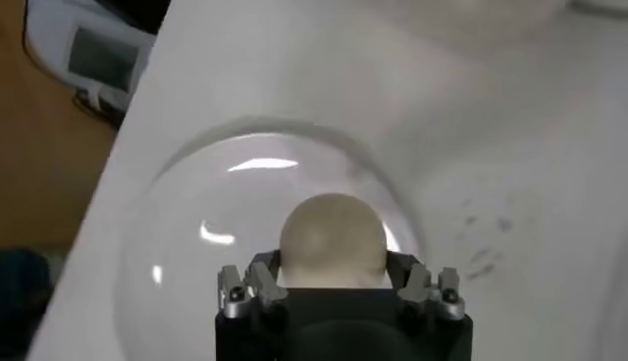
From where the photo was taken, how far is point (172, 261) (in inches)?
13.82

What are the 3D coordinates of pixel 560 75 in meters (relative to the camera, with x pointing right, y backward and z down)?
(0.294, -0.385, -0.129)

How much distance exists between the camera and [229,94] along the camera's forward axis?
0.364 meters

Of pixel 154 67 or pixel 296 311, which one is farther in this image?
pixel 154 67

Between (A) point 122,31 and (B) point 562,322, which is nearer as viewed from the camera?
(B) point 562,322

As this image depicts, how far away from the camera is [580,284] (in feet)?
1.259

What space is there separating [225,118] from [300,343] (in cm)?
28.9

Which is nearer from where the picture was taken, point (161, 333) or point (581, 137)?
point (161, 333)

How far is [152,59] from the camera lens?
0.359 metres

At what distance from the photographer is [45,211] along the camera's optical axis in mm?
1054

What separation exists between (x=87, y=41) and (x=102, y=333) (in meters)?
0.811

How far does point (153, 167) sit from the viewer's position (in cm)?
35.8

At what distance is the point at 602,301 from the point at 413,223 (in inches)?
9.90

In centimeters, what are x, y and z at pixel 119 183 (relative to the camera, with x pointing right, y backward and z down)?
(-22.1, -35.6, 0.2)

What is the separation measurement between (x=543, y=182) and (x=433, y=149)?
141 millimetres

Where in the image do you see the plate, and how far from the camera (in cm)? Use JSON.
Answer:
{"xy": [186, 255], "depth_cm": 35.3}

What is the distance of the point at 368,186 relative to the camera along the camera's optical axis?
0.349 m

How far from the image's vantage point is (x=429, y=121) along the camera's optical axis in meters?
0.376
